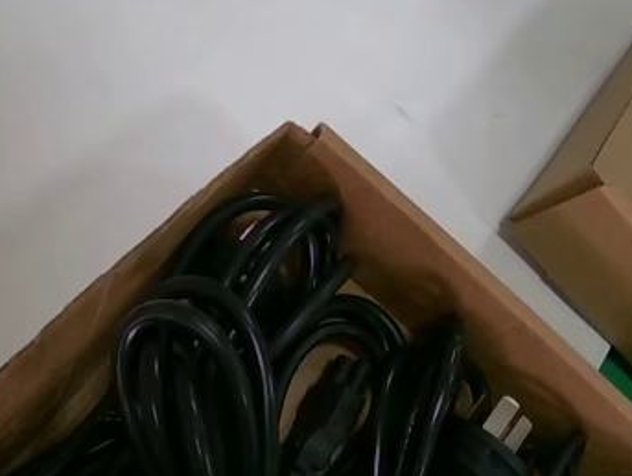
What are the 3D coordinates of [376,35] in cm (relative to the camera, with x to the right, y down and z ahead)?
(2.8, -9.7, 35.8)

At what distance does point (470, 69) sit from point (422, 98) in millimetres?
38

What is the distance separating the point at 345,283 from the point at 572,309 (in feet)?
0.402

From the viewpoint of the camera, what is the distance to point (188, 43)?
310 mm

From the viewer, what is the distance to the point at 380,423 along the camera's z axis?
0.252 metres

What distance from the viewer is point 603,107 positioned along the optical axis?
14.72 inches

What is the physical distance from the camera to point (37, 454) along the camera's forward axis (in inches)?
8.60

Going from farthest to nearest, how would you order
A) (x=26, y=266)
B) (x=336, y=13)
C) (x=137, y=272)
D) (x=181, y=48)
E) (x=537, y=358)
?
1. (x=336, y=13)
2. (x=181, y=48)
3. (x=537, y=358)
4. (x=26, y=266)
5. (x=137, y=272)

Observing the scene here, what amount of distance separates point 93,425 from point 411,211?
0.129 metres

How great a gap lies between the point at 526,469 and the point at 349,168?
0.385ft

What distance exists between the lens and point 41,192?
0.258 meters

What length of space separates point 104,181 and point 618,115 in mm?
230

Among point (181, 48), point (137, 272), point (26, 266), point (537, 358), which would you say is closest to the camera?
point (137, 272)

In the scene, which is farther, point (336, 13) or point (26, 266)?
point (336, 13)

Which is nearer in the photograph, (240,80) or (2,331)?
(2,331)

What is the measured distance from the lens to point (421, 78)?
36.0 cm

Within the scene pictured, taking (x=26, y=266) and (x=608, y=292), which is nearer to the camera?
(x=26, y=266)

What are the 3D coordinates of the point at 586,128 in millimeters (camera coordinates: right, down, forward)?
(129, -53, 369)

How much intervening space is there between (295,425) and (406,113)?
0.526 feet

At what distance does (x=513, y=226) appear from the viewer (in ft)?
1.109

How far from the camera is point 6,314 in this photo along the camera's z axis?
237 millimetres

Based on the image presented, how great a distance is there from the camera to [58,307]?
0.806 ft

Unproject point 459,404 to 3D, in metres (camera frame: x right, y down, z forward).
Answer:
(0.053, 0.062, 0.277)
